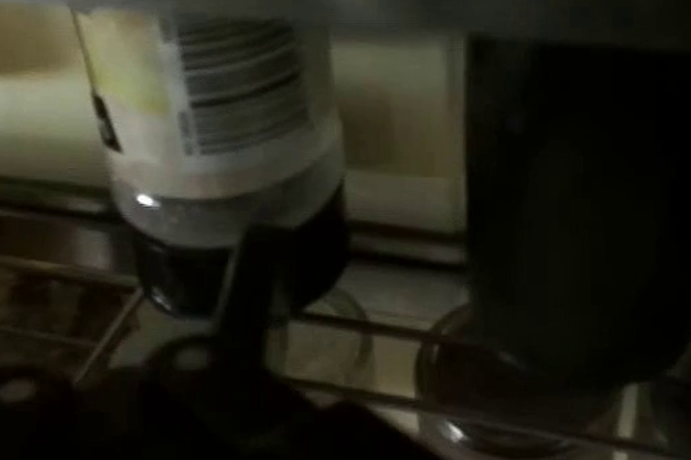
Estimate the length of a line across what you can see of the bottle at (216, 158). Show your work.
Actual size: about 4.2 cm
Opposite edges: (109, 166), (342, 149)
Apparent size = sqrt((342 - 109)^2 + (166 - 149)^2) = 234 px
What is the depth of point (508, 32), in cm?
9.1
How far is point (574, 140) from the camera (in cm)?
14.2
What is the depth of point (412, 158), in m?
0.219
